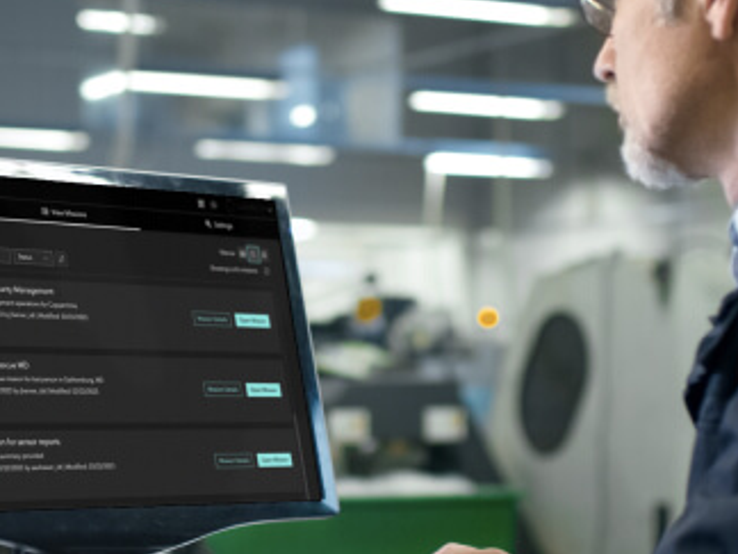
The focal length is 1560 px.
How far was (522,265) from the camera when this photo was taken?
9.23 m

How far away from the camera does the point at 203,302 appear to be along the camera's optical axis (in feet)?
4.90

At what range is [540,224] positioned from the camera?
368 inches

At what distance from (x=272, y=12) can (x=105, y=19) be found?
108cm

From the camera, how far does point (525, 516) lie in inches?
263

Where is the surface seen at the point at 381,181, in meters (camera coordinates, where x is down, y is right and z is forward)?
(-0.50, 0.06, 8.10)

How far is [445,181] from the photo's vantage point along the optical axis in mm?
8597

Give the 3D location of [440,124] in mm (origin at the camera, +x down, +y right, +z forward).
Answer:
(-846, 396, 8709)

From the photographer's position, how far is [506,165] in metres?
9.11

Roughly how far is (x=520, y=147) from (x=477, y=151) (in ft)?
1.58

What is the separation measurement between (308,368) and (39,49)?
5.93 metres

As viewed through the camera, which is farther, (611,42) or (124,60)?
(124,60)

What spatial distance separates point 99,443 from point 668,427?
5284 mm

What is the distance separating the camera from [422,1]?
340 inches

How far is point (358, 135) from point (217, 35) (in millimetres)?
888

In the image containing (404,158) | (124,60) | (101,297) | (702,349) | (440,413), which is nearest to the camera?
(702,349)

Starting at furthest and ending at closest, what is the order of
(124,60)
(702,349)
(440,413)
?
(124,60) → (440,413) → (702,349)

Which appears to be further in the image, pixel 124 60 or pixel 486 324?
pixel 486 324

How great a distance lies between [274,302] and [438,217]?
23.1 feet

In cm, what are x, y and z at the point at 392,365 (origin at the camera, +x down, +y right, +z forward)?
(35, 9, 622)

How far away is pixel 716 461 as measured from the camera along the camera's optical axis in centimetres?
104

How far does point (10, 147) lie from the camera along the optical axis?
22.4ft

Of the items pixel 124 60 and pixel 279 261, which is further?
pixel 124 60
